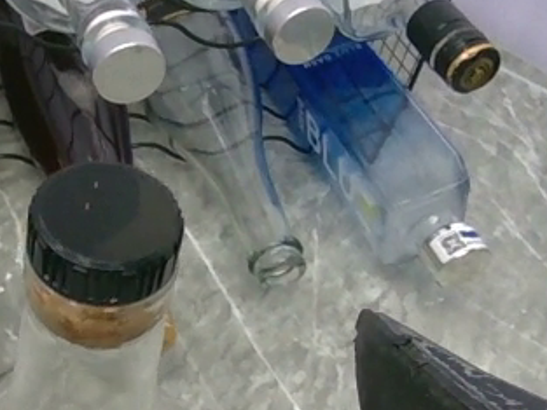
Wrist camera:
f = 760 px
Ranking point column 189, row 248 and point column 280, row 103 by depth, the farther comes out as point column 280, row 103.
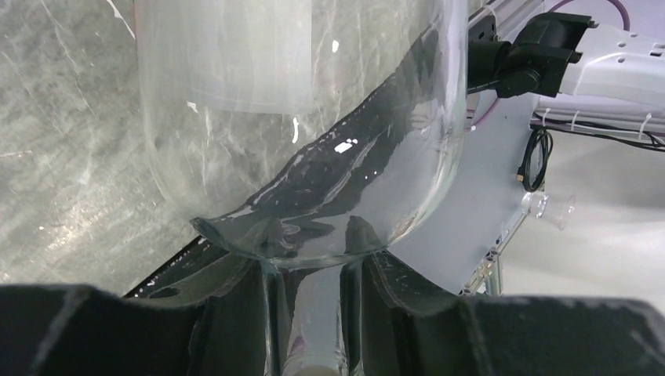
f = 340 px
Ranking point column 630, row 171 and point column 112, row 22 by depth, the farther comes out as point column 630, row 171.
